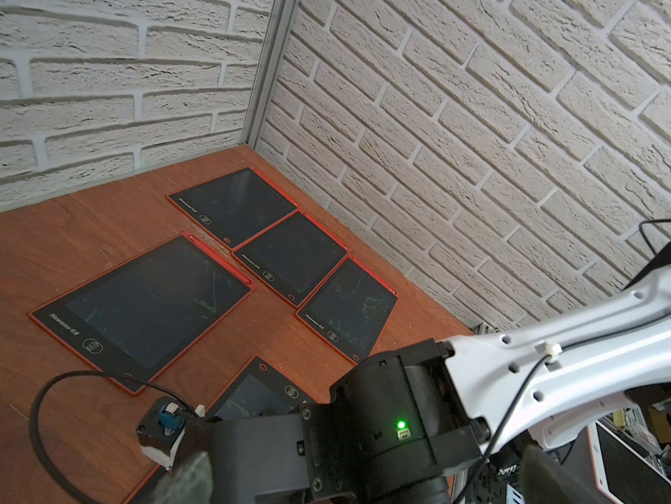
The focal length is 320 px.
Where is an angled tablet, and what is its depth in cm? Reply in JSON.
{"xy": [293, 255], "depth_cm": 59.6}
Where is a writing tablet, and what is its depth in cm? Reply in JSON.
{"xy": [133, 317], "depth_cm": 39.6}
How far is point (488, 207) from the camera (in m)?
0.636
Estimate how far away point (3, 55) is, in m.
0.337
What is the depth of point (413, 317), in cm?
66.3
